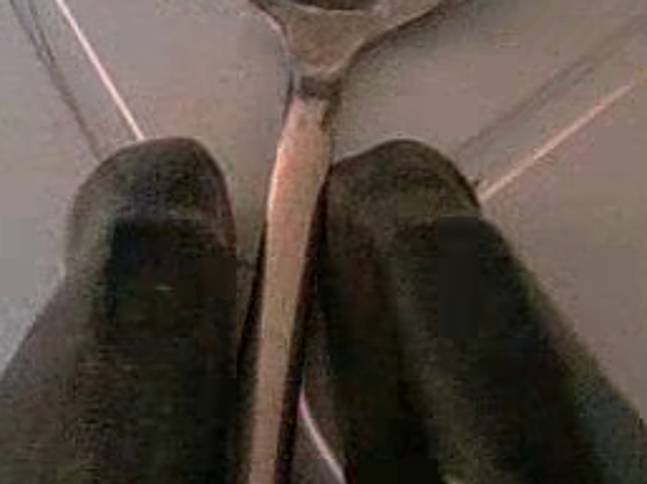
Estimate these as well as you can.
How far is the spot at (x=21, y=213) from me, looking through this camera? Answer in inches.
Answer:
4 inches from the camera.
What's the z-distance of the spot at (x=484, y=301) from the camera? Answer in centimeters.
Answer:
That's 7 centimeters.
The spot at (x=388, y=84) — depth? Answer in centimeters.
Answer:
About 11 centimeters.
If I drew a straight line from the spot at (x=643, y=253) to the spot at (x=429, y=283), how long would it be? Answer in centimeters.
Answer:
About 4 centimeters, straight-line.
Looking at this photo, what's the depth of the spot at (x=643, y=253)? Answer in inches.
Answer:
The camera is 4 inches from the spot at (x=643, y=253).
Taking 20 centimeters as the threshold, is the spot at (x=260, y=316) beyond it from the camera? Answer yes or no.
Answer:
no
